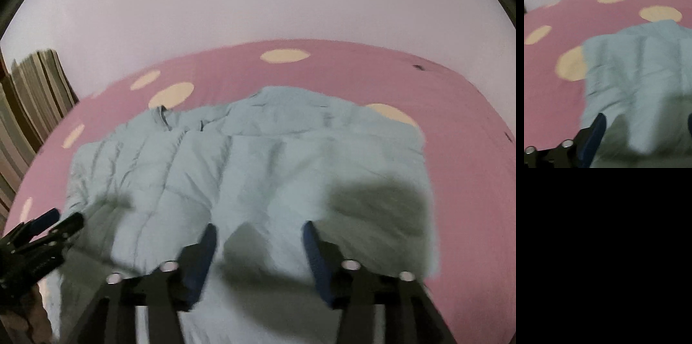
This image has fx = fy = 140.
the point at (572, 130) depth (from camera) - 0.181 m.
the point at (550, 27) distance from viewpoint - 0.410 m.
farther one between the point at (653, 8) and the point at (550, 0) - The point at (550, 0).
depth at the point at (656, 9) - 0.332 m.
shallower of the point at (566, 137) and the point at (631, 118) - The point at (631, 118).
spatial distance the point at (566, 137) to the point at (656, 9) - 0.367 m.
